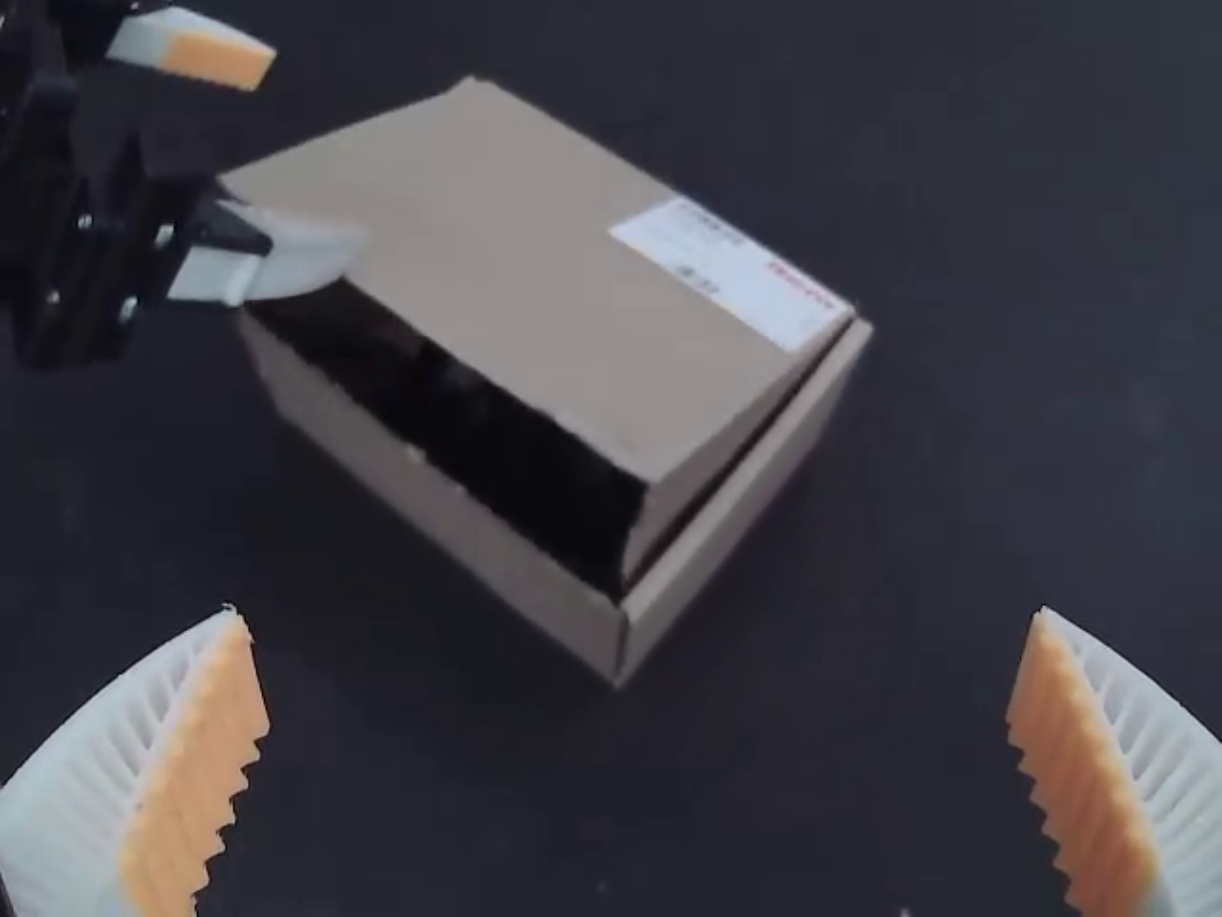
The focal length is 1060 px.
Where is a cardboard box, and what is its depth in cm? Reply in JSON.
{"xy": [566, 367], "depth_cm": 28.9}
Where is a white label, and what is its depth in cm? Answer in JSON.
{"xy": [680, 237], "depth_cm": 33.7}
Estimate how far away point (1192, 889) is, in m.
0.082
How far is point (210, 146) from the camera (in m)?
0.473
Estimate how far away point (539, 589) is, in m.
0.347
